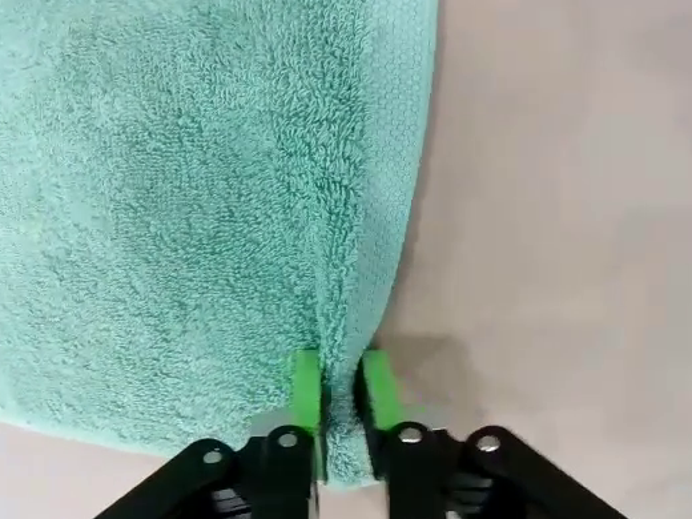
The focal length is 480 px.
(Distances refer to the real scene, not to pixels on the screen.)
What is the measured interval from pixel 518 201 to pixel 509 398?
0.227 ft

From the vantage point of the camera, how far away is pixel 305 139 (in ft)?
0.44

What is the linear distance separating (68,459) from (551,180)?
234 mm

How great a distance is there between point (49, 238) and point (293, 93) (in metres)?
0.10

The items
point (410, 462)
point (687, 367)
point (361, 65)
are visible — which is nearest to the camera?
point (410, 462)

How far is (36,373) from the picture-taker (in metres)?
0.17

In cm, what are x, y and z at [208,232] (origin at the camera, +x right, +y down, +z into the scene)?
(-4.3, -0.8, 14.6)

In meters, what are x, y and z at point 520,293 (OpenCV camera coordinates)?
(0.055, 0.011, 0.145)

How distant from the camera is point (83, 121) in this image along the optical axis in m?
0.14

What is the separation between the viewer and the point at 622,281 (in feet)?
0.46

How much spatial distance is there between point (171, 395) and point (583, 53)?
17.5 cm

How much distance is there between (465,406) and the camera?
0.16 meters

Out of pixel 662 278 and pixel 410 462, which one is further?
pixel 662 278

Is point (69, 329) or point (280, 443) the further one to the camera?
point (69, 329)

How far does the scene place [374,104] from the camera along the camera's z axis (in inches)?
5.04

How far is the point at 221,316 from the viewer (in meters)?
0.15

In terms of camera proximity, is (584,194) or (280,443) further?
(584,194)

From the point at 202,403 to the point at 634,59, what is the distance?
0.18 metres

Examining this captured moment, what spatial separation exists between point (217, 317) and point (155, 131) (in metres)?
0.06

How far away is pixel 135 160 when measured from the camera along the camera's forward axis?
14.0cm

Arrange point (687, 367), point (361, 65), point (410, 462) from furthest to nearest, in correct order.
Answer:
point (687, 367)
point (361, 65)
point (410, 462)

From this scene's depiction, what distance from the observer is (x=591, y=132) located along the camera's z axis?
0.416 ft

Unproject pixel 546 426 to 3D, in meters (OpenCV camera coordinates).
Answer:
(0.074, 0.062, 0.160)
